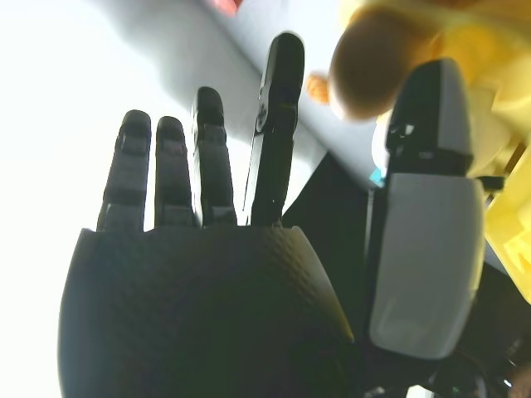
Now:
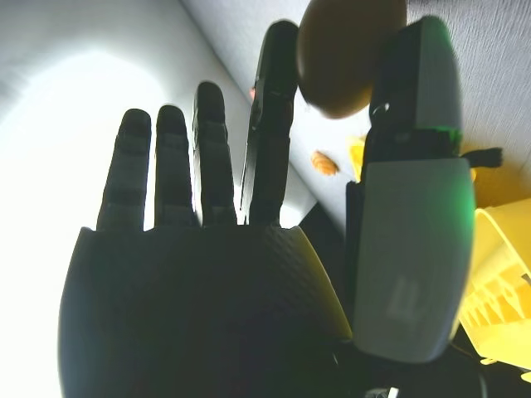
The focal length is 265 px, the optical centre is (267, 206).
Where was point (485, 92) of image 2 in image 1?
out of view
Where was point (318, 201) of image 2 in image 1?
[327, 151]
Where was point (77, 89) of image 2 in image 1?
[6, 43]
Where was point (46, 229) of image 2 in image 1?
[20, 215]
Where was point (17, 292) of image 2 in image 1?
[10, 284]
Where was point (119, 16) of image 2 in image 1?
out of view
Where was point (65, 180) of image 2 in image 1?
[25, 157]
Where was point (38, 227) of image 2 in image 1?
[11, 214]
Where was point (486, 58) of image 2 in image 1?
out of view
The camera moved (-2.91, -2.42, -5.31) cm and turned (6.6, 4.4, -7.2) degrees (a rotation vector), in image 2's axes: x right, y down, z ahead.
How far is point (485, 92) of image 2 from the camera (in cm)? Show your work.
Match in image 1: out of view, so can't triangulate
Estimated depth ≈ 11.5 cm
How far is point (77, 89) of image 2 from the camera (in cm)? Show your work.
Match in image 1: (6, 43)
Lens distortion: too large to triangulate
Estimated depth ≈ 27.6 cm
